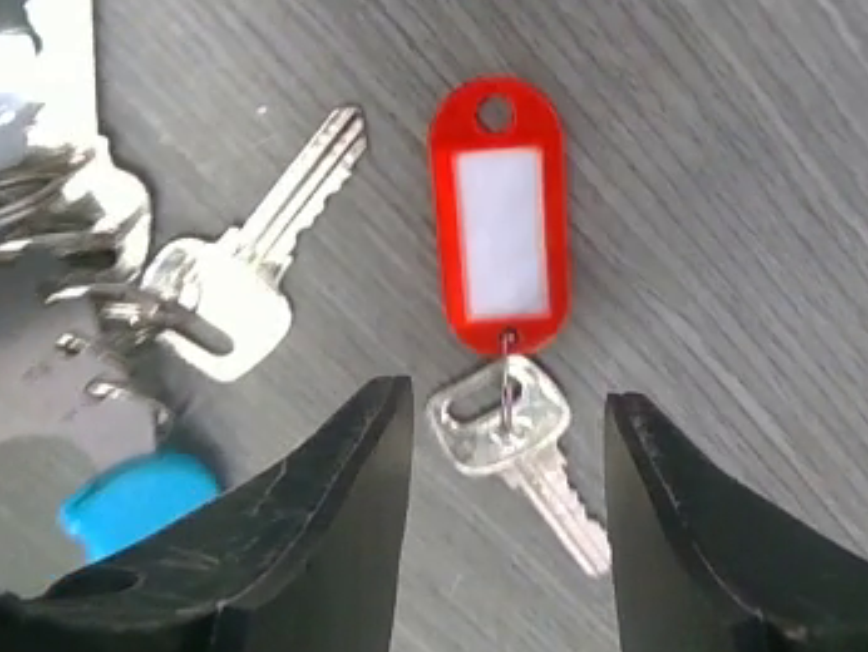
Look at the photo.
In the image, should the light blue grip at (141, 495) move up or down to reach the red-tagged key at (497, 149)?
Up.
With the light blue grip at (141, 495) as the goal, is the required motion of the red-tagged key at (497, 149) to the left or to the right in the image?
Left.
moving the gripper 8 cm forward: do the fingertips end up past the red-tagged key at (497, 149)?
Yes.
